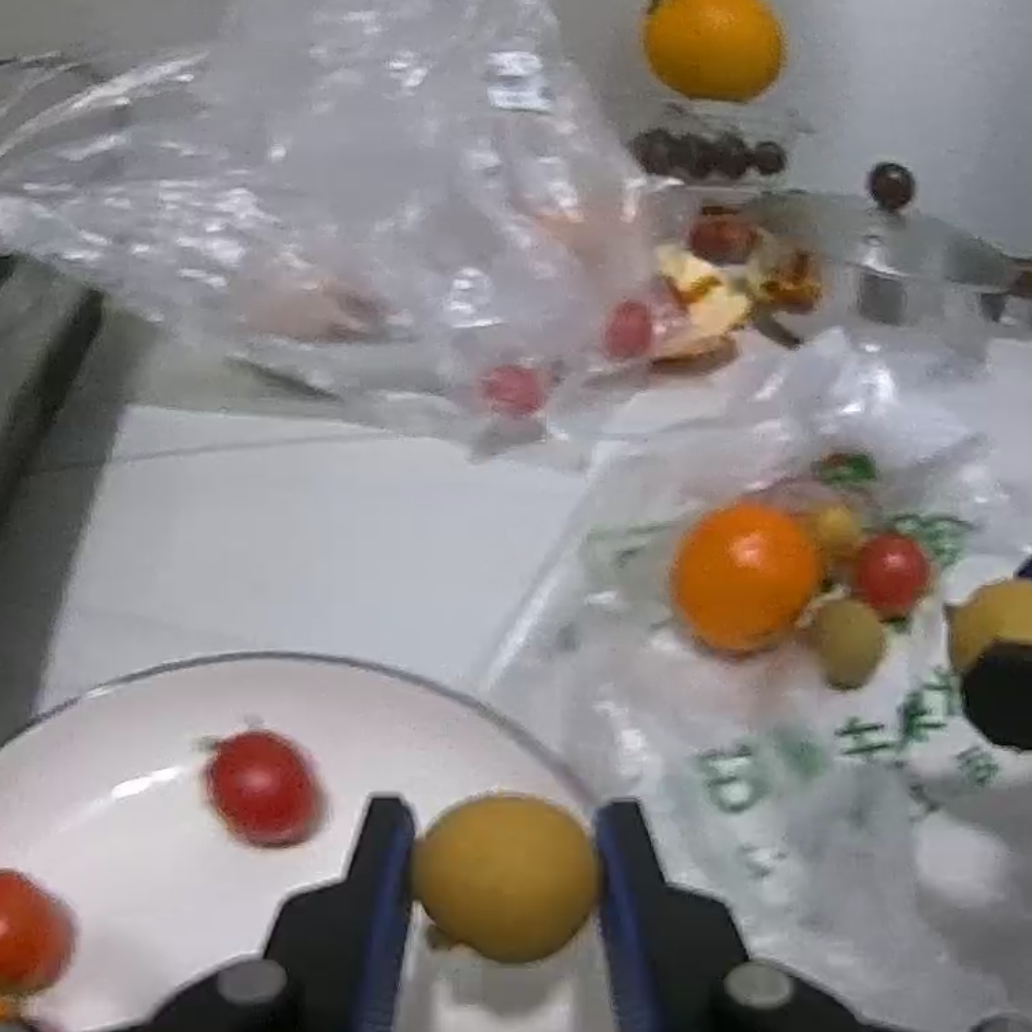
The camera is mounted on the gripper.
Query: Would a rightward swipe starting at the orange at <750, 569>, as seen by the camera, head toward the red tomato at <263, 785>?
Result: no
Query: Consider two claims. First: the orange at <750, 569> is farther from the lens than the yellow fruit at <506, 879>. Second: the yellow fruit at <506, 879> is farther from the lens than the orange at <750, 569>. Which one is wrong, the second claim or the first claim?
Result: the second claim
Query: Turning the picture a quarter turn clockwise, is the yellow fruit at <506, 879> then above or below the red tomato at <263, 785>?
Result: below
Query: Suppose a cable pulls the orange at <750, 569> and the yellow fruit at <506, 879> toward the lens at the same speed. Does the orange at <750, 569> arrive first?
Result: no
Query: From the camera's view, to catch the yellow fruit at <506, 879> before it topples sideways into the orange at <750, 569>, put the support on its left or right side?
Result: right
